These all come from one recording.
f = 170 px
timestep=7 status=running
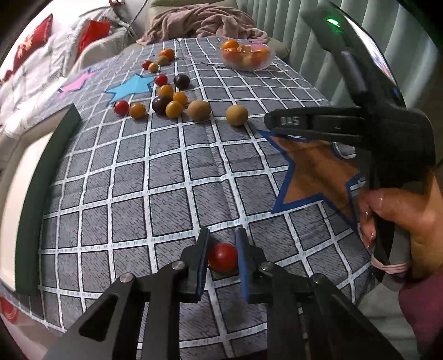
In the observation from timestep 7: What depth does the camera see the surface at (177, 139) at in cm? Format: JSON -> {"estimate_cm": 17.4}
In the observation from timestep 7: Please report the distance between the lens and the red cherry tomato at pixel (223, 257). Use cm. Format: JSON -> {"estimate_cm": 10.6}
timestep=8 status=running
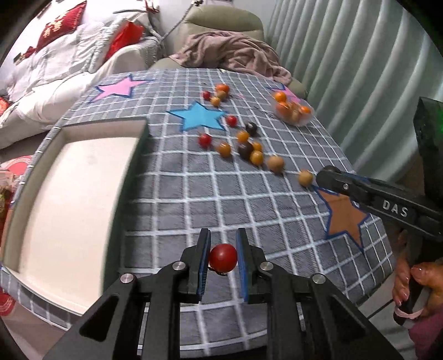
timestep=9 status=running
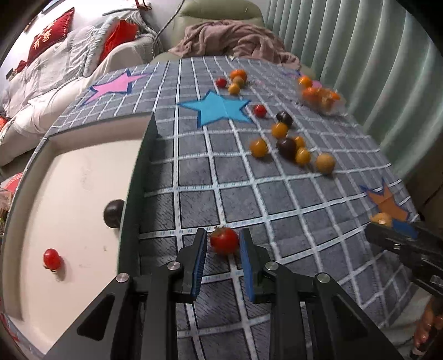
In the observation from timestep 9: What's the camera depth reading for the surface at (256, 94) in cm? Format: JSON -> {"estimate_cm": 30.6}
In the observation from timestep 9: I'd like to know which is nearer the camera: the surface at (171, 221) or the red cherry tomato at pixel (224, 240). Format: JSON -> {"estimate": "red cherry tomato at pixel (224, 240)"}
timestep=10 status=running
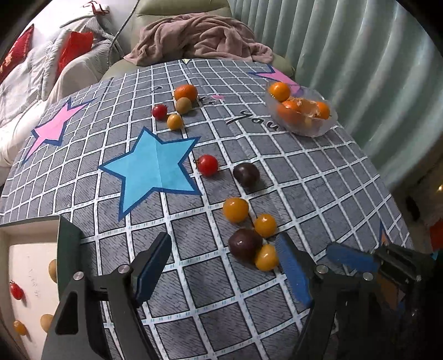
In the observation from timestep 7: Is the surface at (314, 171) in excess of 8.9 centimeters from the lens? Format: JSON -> {"estimate": true}
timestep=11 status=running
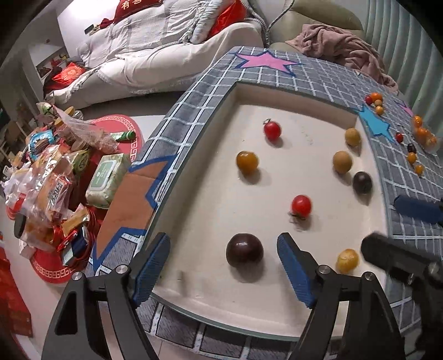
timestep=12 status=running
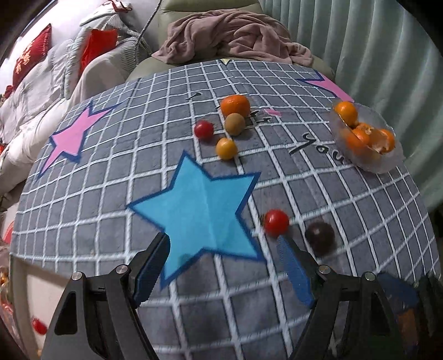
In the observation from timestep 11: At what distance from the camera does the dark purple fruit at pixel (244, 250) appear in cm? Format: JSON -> {"estimate_cm": 11.7}
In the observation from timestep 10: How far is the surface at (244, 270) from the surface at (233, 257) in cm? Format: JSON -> {"estimate_cm": 1.5}
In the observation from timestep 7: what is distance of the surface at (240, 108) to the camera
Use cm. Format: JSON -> {"estimate_cm": 17.4}
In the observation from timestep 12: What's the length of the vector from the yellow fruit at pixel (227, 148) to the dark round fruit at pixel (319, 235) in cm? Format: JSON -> {"estimate_cm": 11.6}
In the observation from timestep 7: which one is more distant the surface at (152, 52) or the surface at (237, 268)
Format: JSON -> {"estimate": "surface at (152, 52)"}
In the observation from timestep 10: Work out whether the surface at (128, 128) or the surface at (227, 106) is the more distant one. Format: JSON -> {"estimate": "surface at (227, 106)"}
